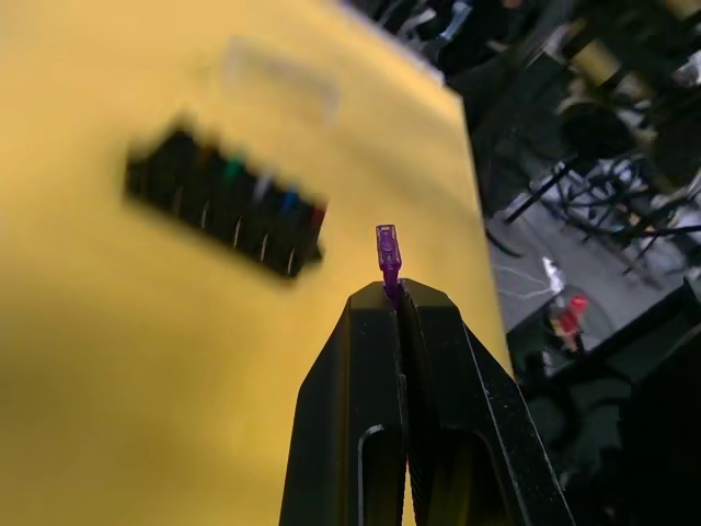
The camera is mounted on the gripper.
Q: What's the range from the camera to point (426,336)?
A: Approx. 7.1 centimetres
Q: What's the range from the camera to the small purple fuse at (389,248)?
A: Approx. 9.9 centimetres
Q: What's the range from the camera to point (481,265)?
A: Approx. 35.0 centimetres
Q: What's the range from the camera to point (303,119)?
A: Approx. 33.6 centimetres
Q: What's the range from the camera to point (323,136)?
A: Approx. 33.7 centimetres
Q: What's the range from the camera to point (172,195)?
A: Approx. 19.7 centimetres
